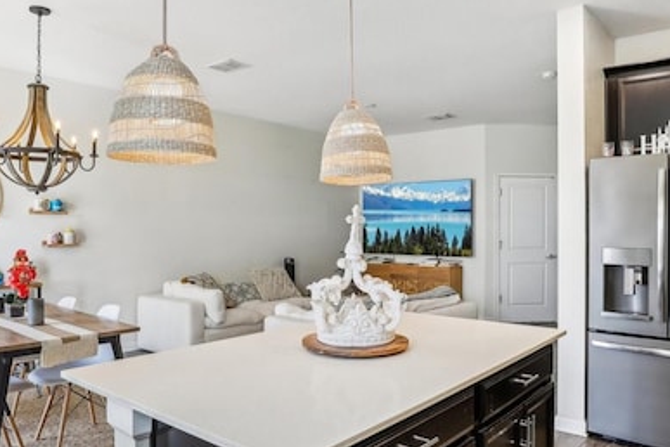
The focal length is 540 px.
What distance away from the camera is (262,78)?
17.3ft

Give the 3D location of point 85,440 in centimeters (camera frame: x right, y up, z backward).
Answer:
(-156, -136, -339)

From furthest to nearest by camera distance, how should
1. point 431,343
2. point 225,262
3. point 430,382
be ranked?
1. point 225,262
2. point 431,343
3. point 430,382

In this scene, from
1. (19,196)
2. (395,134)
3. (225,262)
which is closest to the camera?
(19,196)

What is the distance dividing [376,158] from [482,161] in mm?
5340

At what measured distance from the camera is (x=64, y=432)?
339 centimetres

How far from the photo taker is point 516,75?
5077mm

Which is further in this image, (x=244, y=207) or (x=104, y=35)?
(x=244, y=207)

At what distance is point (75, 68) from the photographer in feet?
16.3

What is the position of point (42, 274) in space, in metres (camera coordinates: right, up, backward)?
(-2.76, -0.49, -5.18)

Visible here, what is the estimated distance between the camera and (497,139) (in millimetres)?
7477

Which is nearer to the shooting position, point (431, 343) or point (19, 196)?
point (431, 343)

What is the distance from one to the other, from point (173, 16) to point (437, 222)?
5.13m

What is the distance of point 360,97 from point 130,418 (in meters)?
4.94

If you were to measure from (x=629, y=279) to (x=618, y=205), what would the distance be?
468mm

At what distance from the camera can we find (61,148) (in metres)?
3.65

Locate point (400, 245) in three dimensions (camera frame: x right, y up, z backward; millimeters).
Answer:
(1029, -341, -8325)

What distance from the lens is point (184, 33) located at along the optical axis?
4026mm

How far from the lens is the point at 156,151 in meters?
1.83

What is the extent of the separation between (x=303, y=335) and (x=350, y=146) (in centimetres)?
88

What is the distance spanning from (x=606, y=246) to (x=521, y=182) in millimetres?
4431

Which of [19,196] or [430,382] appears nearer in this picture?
[430,382]

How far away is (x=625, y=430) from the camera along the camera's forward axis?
3.23m
